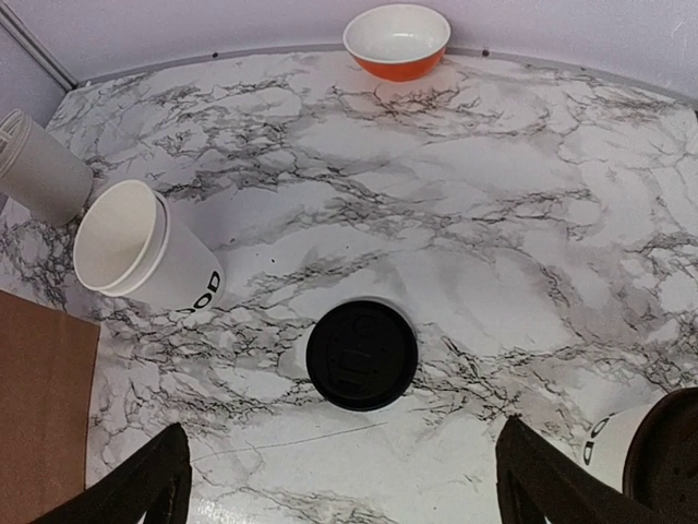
The width of the black lid near (362, 346) is 8.7 centimetres.
In the comparison between the cup near (156, 253) and the marble, the closer to the camera is the cup.
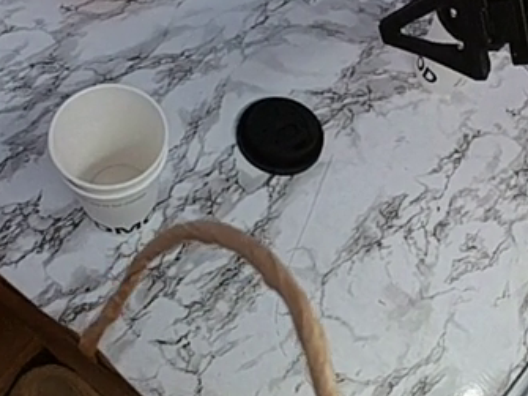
In the comparison between the black lid and the cup near (109, 130), the closer to the camera is the cup.
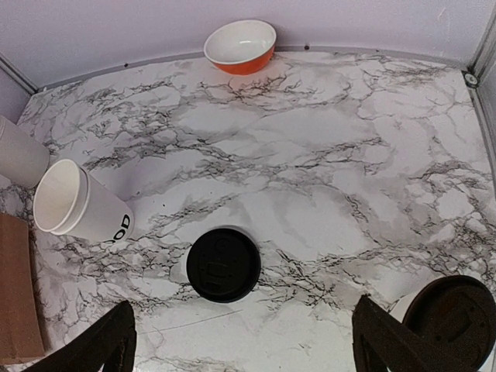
In the comparison between the cup near (73, 205) and the black lid near (222, 265), the closer to the camera is the cup.
